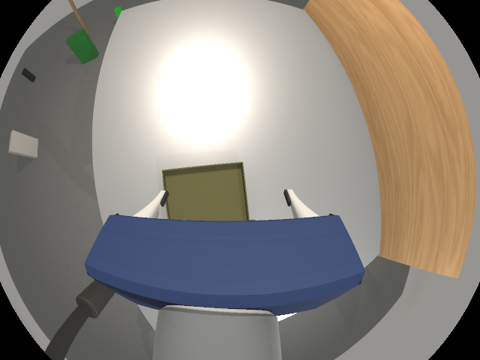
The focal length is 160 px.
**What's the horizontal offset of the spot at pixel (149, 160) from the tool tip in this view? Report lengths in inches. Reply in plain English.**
Roughly 7.1 inches to the left for the spot at pixel (149, 160).

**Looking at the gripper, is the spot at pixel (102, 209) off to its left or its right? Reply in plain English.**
I'm going with left.

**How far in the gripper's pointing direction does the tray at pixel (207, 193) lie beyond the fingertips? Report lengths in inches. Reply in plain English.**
Something like 6.1 inches.

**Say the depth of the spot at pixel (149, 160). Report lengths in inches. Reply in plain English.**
Looks like 12.3 inches.

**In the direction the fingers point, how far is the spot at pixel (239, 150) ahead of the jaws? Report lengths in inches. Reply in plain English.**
Still 9.0 inches.

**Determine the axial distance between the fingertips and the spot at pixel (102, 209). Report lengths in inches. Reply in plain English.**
Roughly 3.6 inches.

